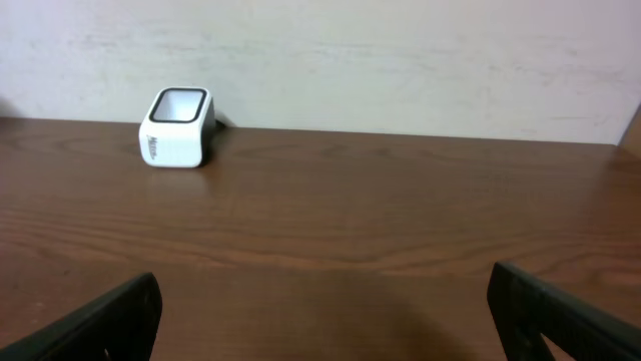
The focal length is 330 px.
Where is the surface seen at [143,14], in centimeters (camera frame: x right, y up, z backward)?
(-27.3, 25.8, -50.6)

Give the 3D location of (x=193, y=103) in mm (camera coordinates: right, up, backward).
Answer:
(-184, 112, -481)

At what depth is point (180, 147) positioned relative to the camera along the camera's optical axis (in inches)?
17.85

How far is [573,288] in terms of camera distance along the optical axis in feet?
1.018

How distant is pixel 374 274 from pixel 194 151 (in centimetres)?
29.8

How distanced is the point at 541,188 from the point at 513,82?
0.610 ft

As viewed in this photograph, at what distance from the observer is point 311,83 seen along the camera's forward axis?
1.811ft

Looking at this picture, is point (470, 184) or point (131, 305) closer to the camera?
point (131, 305)

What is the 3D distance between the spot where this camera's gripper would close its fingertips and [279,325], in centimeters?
19.4

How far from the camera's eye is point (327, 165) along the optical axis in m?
0.499

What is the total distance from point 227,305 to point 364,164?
11.87 inches

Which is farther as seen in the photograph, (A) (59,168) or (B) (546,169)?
(B) (546,169)

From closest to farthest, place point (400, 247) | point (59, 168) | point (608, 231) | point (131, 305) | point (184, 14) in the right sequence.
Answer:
1. point (131, 305)
2. point (400, 247)
3. point (608, 231)
4. point (59, 168)
5. point (184, 14)

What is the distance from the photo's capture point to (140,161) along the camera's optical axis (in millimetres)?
486

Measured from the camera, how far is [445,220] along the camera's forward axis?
1.293 ft

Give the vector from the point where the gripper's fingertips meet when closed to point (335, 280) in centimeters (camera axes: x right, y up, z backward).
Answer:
(1.7, -6.1, -21.5)

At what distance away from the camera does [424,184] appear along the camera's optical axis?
1.520 ft

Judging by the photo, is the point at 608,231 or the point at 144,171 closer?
the point at 608,231

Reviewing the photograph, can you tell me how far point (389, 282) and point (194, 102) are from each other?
0.371 m

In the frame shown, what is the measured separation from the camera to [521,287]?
80 mm

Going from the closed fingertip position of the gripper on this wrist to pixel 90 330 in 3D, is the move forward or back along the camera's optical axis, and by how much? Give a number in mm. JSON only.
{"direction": "back", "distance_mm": 28}

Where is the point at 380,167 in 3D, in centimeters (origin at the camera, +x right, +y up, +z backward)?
(9.6, 1.7, -49.9)

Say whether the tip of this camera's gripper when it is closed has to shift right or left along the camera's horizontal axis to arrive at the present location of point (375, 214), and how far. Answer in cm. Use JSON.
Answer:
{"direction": "right", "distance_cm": 7.1}

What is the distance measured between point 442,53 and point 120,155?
53.1 cm

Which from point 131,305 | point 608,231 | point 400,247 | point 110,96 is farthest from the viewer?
point 110,96

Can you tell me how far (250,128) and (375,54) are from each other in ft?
0.838

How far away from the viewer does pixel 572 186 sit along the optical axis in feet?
1.565
